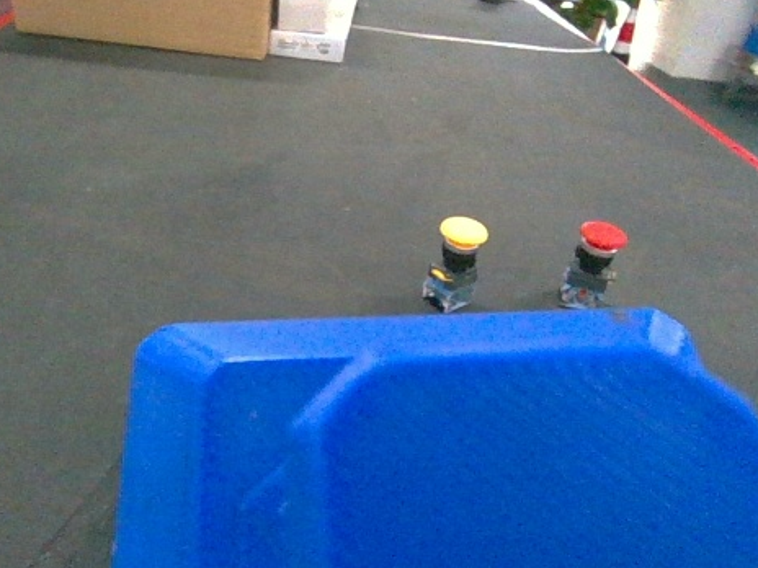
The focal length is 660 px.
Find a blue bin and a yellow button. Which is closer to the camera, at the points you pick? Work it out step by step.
Blue bin: pixel (530, 470), depth ≈ 6.4 cm
Yellow button: pixel (464, 234), depth ≈ 54.8 cm
Depths: 6.4 < 54.8
Closer: blue bin
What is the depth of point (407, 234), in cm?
70.6
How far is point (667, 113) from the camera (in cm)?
118.3
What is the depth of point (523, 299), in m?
0.609
